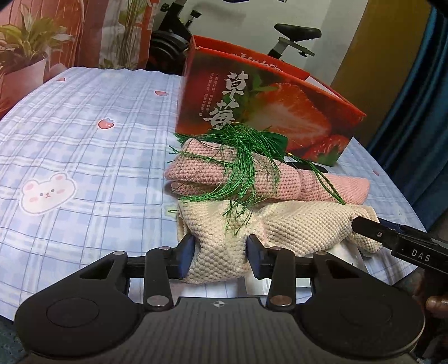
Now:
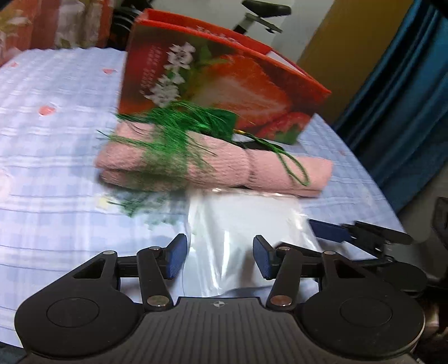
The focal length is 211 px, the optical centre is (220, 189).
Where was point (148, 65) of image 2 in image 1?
[208, 90]
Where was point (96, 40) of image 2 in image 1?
[136, 62]
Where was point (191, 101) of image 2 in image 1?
[246, 124]
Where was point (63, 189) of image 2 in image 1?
[131, 197]
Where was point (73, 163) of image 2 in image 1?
[139, 174]
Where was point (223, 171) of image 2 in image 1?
[278, 188]
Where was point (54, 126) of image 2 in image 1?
[115, 139]
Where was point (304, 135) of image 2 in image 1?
[342, 157]
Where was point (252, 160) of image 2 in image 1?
[302, 179]
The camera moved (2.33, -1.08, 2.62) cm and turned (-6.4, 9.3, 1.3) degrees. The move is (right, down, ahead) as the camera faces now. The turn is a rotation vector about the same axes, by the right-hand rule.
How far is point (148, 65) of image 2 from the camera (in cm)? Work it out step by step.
Match in image 1: (208, 90)
Lens distortion: too large to triangulate
Depth ≈ 19.7 cm
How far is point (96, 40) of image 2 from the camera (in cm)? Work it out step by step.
Match in image 1: (136, 62)
Lens distortion: too large to triangulate
Depth ≈ 62.6 cm
